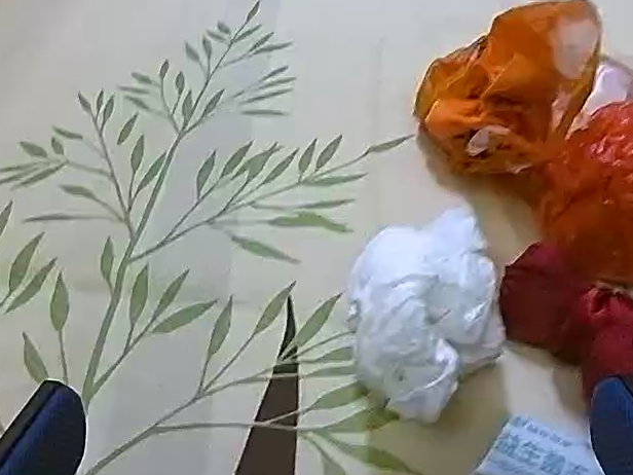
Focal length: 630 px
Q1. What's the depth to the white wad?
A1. 15 cm

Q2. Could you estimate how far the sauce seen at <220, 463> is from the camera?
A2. No sauce in view, so I can't say.

